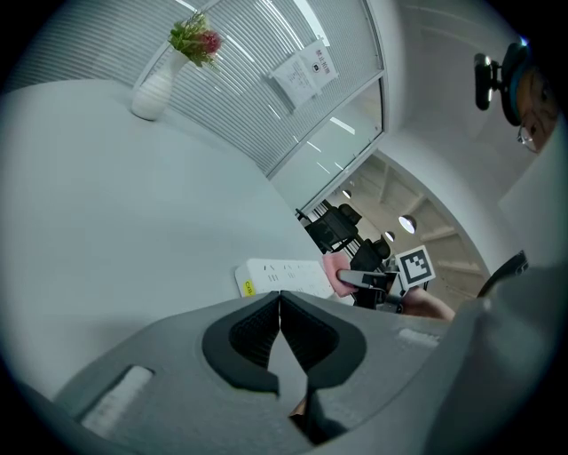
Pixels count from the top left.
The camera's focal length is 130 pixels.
closer to camera: the spot at pixel (227, 236) or the spot at pixel (223, 163)?

The spot at pixel (227, 236).

closer to camera: the spot at pixel (389, 206) or the spot at pixel (375, 145)?

The spot at pixel (375, 145).

closer to camera: the spot at pixel (340, 166) or the spot at pixel (166, 231)?

The spot at pixel (166, 231).

Find the distance between the spot at pixel (223, 163) and the spot at pixel (390, 285).

57 cm.

10 cm — is the spot at pixel (390, 285) closer than that to the camera? (yes/no)

No.

I'd like to know the distance between the spot at pixel (227, 236) and the spot at pixel (340, 166).

200 cm.

